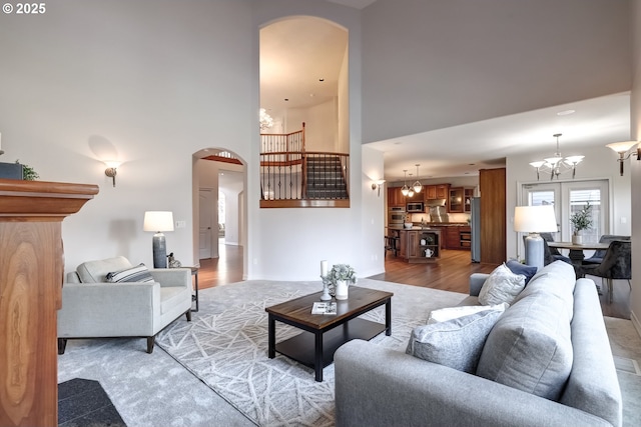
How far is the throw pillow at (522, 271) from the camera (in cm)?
285.5
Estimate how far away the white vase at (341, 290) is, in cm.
302.1
